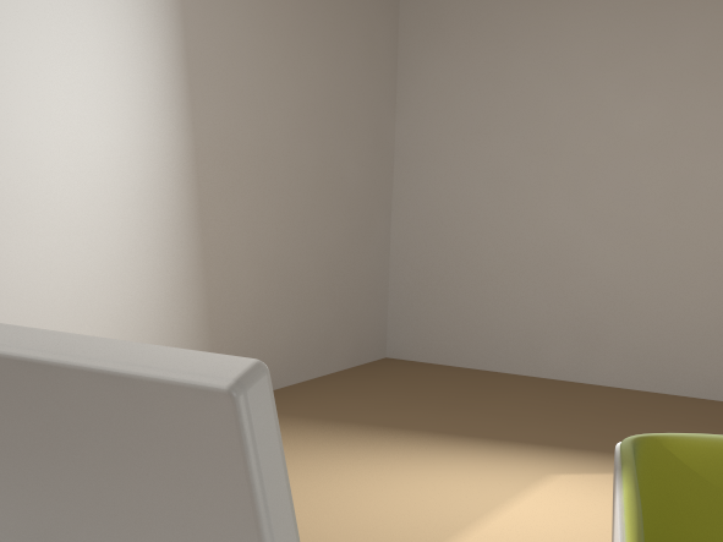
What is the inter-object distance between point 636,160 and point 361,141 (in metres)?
1.69

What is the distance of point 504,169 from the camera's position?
6657 mm

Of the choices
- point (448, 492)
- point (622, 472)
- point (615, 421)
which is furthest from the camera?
point (615, 421)

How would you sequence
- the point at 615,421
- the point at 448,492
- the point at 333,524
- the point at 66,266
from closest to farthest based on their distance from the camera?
the point at 333,524, the point at 448,492, the point at 66,266, the point at 615,421

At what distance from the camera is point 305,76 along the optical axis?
608cm

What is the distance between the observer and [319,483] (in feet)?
14.5

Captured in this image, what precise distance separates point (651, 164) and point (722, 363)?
1187 mm

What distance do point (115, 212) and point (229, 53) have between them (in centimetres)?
110

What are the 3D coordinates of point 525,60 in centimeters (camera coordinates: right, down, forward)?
(101, -130, 653)

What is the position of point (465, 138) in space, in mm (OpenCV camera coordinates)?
(659, -835, 6776)

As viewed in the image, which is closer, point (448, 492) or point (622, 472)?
point (622, 472)

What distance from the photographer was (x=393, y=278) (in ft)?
23.4

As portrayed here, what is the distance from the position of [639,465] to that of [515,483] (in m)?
2.62

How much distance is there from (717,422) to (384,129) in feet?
8.94

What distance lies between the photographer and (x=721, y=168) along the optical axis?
5.98 metres

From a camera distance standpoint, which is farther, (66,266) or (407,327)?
(407,327)

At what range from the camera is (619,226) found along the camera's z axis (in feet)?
20.7

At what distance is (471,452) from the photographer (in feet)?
16.1

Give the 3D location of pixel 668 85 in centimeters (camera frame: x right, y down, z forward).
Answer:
(178, -107, 609)

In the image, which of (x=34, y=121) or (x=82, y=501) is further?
(x=34, y=121)

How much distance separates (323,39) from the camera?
6210 millimetres

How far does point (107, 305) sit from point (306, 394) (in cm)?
146

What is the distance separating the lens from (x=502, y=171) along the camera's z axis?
6.66 meters
